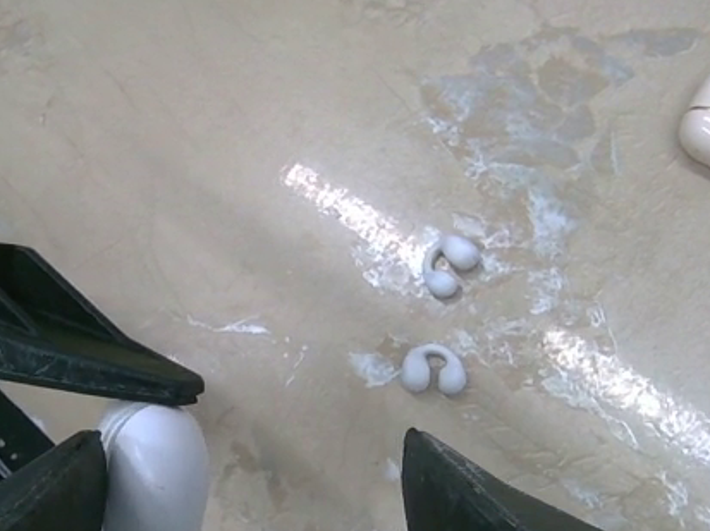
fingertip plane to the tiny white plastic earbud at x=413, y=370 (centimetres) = 10.8
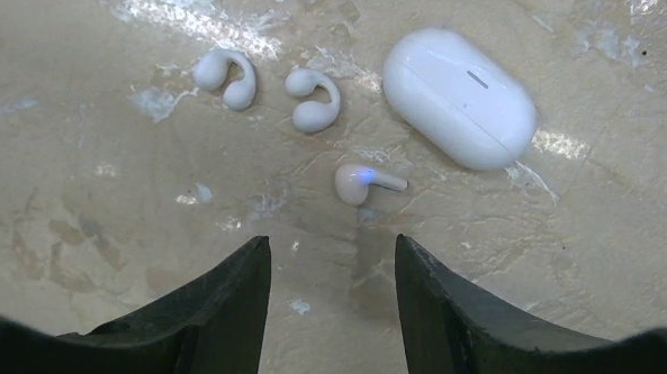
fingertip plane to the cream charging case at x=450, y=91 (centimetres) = 5.7
